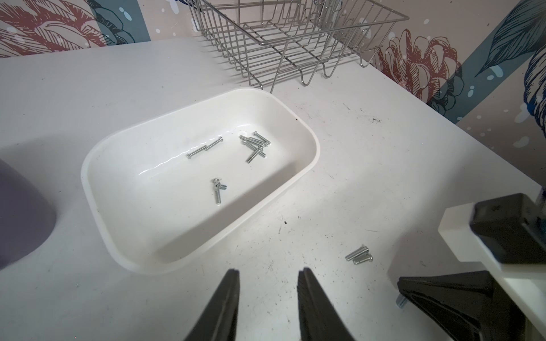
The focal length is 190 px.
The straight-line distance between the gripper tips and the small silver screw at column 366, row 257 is 20.4 cm.
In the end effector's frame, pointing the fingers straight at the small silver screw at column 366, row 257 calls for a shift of 12.5 cm right and 12.0 cm down.
